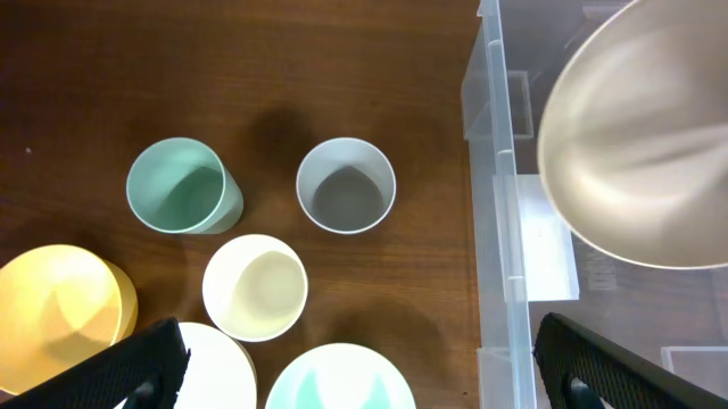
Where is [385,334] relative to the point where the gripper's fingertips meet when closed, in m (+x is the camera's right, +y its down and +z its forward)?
(0.020, 0.087, 0.249)

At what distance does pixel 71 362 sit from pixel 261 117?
0.945ft

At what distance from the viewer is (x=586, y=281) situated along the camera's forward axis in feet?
1.163

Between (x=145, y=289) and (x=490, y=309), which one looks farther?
(x=145, y=289)

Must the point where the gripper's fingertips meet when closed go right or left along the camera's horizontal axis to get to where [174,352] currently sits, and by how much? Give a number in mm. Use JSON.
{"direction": "left", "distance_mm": 46}

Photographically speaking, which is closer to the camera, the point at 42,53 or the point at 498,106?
the point at 498,106

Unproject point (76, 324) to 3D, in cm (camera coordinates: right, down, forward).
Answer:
(-26.9, 11.1, 34.1)

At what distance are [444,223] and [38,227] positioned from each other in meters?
0.403

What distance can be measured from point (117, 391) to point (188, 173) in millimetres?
308

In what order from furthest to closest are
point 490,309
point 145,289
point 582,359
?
point 145,289
point 490,309
point 582,359

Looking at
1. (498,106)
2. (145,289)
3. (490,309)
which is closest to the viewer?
(498,106)

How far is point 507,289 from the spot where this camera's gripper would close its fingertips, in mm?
158

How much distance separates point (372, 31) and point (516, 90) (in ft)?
0.563

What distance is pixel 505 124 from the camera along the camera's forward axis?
24.4cm

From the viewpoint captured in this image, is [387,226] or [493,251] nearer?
[493,251]

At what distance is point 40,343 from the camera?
13.06 inches

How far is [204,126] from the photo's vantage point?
387 millimetres

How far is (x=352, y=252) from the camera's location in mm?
361

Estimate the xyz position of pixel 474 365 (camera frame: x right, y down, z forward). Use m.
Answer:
(0.102, 0.148, 0.340)

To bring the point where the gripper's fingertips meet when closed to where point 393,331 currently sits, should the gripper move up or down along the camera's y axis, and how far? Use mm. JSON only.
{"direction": "down", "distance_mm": 84}

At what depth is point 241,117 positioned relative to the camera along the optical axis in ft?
1.279

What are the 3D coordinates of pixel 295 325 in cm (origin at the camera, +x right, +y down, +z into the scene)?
(-6.5, 11.3, 34.6)

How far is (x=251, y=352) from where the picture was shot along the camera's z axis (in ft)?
1.116

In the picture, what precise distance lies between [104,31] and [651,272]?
63.2cm

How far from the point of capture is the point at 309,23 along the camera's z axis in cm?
41.5

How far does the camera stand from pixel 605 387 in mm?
70

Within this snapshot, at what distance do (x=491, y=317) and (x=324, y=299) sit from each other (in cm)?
15.3
